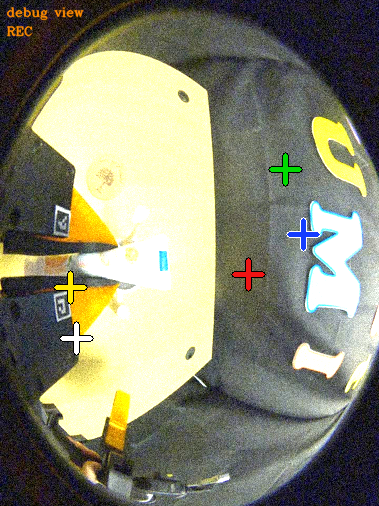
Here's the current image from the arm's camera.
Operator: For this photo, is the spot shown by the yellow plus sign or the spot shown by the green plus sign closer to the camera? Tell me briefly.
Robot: Pretty sure it's the spot shown by the yellow plus sign.
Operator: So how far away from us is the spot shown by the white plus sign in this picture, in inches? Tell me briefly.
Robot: Roughly 2.7in from the viewpoint.
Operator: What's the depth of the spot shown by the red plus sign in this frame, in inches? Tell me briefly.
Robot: Its depth is about 24.1in.
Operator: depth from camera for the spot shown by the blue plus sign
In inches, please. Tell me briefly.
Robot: Maybe 18.4in.
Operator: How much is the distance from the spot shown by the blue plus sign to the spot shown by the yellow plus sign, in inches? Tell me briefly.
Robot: The distance is about 26.7in.
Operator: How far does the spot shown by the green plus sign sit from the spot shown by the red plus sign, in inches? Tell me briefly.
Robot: Roughly 17.8in.
